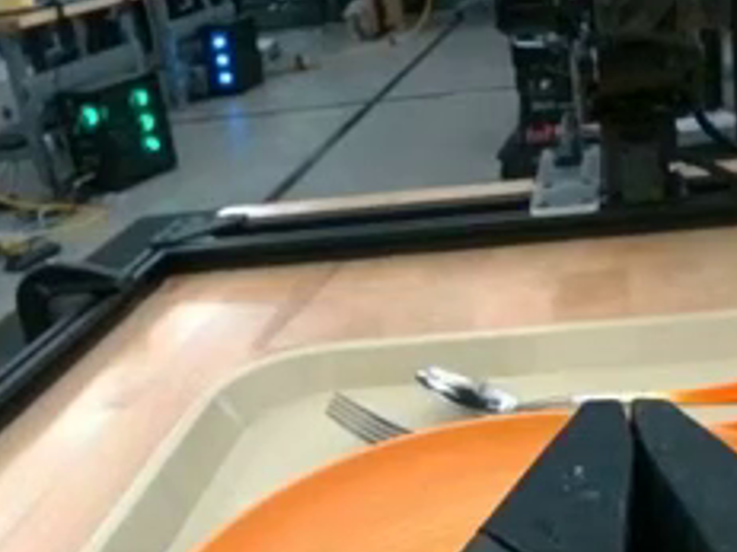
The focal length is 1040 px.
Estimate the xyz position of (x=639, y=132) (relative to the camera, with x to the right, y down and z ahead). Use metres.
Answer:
(0.199, -0.105, 0.737)

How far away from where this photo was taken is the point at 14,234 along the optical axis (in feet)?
16.275

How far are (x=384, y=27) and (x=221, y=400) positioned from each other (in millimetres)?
5933

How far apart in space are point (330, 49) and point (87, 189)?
74.00 inches

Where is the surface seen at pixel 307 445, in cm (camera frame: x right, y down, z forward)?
(-2.9, 8.5, 53.0)

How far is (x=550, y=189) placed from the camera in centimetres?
81.6

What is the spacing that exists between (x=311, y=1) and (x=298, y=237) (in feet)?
18.433

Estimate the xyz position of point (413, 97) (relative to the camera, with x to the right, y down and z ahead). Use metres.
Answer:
(0.247, -0.927, 5.416)

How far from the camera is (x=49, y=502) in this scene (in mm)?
531

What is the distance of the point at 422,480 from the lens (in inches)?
16.90

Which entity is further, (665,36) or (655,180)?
(655,180)

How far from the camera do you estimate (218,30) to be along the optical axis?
6.062 metres

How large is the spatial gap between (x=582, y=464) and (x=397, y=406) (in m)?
0.464

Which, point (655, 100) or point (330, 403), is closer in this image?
point (330, 403)

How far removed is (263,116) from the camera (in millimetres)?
5819

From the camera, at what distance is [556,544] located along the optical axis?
72 millimetres

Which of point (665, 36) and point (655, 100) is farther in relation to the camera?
point (655, 100)

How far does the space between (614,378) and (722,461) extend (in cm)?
46.0

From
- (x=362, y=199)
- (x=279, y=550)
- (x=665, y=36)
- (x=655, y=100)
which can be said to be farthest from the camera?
(x=362, y=199)

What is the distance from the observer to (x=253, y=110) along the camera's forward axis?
601.2 cm

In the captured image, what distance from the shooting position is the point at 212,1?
20.445ft

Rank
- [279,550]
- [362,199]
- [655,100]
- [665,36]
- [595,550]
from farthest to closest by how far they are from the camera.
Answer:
1. [362,199]
2. [655,100]
3. [665,36]
4. [279,550]
5. [595,550]

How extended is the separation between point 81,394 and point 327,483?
28.1 cm
